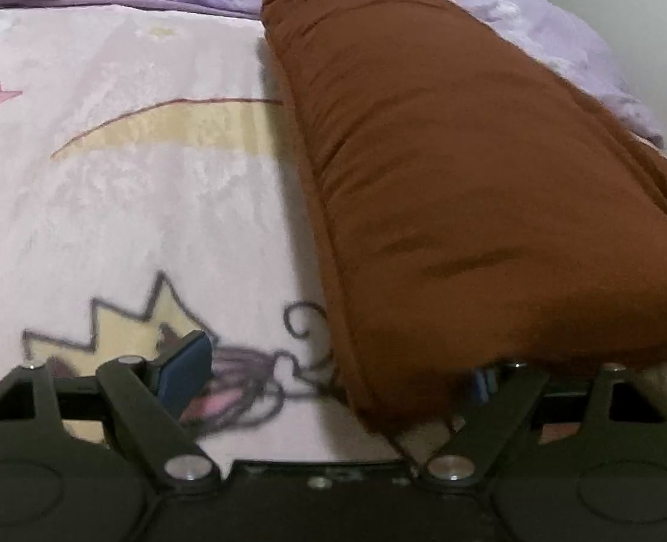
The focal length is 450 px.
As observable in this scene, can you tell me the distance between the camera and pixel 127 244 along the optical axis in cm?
19.3

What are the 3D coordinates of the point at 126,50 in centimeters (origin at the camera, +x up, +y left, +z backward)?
(19.3, 18.5, -32.7)

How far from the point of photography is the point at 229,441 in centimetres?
14.7

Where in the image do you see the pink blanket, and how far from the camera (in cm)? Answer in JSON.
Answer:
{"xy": [41, 212], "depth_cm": 18.5}

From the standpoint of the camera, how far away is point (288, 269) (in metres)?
0.213

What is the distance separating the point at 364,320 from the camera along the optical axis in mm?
145

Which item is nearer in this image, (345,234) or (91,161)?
(345,234)

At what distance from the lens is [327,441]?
0.522 ft

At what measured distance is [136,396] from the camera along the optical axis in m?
0.080

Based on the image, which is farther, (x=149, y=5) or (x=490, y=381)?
(x=149, y=5)

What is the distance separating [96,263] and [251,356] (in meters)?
0.082

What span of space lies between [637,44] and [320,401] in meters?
1.676

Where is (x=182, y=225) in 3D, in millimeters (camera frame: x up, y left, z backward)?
(22, 75, -212)

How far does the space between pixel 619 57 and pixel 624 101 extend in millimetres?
878

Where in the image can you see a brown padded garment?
[462,174]

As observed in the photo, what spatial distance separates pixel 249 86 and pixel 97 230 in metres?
0.200

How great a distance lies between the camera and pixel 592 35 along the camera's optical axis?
2.755 feet

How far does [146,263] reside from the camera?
0.620 ft
